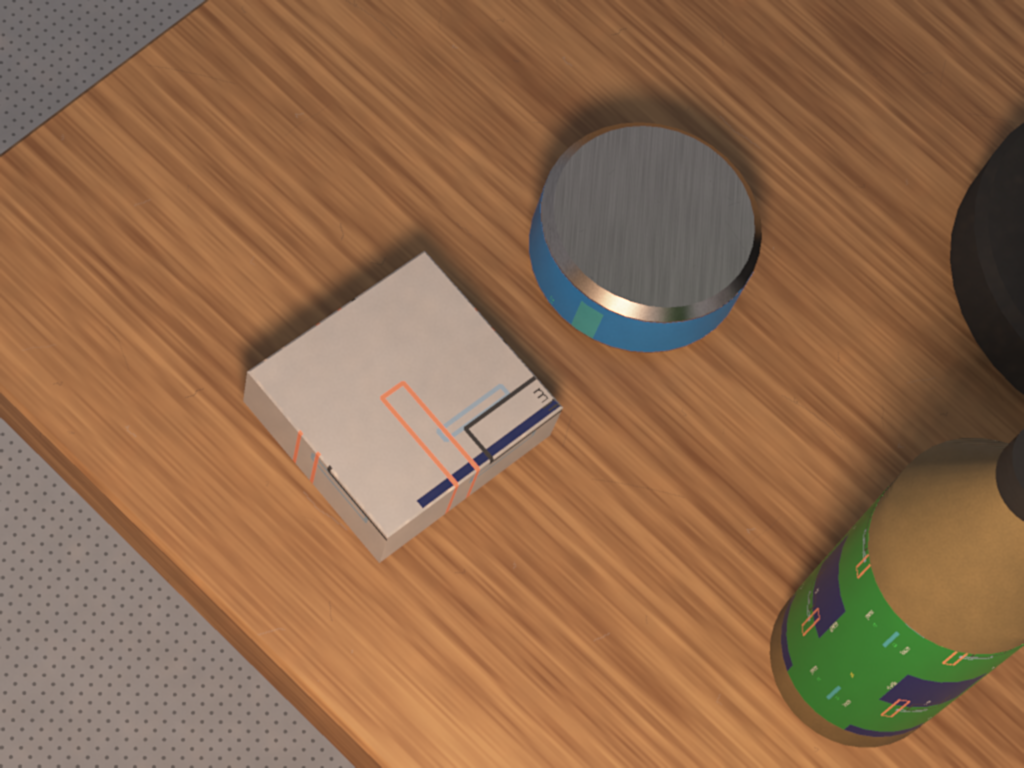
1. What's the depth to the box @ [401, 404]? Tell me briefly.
Estimated at 76.7 centimetres.
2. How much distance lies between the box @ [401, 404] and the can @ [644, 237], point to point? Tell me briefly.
About 11.4 centimetres apart.
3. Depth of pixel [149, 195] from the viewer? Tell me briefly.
About 81.6 centimetres.
